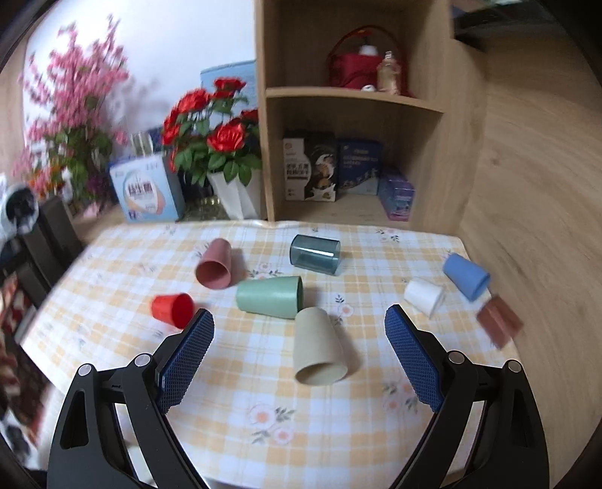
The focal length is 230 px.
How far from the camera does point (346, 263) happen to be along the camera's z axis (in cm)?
50.3

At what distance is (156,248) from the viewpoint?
0.563m

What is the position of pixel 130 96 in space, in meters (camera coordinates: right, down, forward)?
(-0.770, -0.713, 0.685)

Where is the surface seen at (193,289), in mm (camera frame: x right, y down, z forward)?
(-214, 83, 445)

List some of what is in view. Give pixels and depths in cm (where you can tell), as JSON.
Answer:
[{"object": "pink cup", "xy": [215, 265]}, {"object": "clear grey-blue cup", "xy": [315, 253]}, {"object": "red cup", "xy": [172, 309], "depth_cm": 33.3}, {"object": "green cup", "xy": [269, 292], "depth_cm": 36.3}, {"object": "checked tablecloth", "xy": [263, 394], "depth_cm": 28.1}, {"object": "beige cup", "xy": [318, 348], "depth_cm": 27.4}]

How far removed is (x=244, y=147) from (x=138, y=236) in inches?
17.62

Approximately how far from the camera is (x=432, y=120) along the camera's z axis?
44.7cm

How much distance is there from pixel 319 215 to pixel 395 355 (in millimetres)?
488

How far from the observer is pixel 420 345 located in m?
0.077

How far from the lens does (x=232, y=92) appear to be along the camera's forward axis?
0.454 meters

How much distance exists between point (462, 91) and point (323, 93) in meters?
0.339

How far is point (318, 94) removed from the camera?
406 mm

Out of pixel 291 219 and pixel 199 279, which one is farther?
pixel 291 219

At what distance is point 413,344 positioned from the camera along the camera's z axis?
81 millimetres

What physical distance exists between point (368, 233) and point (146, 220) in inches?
30.77

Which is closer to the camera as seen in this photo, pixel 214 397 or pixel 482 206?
pixel 214 397

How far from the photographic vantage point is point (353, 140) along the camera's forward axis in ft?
2.423

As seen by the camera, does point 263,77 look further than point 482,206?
No
